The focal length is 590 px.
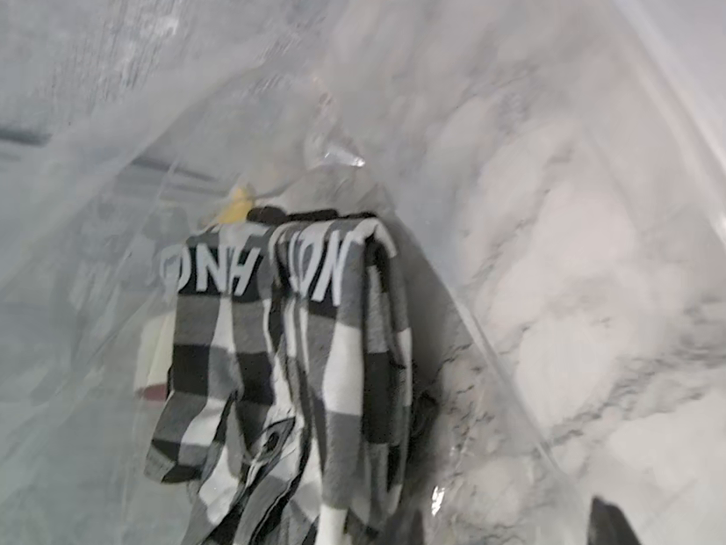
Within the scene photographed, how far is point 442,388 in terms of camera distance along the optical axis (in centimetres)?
34.3

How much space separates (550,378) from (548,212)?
0.237 ft

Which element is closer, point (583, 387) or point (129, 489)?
point (583, 387)

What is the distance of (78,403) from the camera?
36.24 inches

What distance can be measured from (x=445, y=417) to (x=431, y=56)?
0.22 metres

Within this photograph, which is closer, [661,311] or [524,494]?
[661,311]

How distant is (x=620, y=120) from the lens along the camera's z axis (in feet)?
0.76

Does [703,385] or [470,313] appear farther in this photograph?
[470,313]

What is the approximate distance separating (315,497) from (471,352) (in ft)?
0.38

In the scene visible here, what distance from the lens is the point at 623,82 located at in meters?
0.23

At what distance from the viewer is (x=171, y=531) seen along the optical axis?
3.046ft

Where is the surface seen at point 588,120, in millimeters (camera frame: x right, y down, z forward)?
(103, -64, 250)

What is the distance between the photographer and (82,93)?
0.85 meters

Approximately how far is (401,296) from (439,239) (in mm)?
51

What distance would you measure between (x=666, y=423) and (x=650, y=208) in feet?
0.25

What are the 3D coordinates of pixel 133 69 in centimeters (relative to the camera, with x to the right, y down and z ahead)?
(-27.0, -23.7, 79.5)

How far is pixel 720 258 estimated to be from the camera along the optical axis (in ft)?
0.60

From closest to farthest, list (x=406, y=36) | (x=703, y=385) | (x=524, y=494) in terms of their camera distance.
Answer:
(x=703, y=385) < (x=524, y=494) < (x=406, y=36)

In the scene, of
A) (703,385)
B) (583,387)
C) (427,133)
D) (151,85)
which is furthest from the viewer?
(151,85)

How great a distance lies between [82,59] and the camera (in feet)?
2.57

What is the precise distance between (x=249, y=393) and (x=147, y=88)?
19.94 inches

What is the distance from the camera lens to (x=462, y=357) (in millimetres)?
327

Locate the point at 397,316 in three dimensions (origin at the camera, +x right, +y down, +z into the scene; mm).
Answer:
(21, 22, 330)
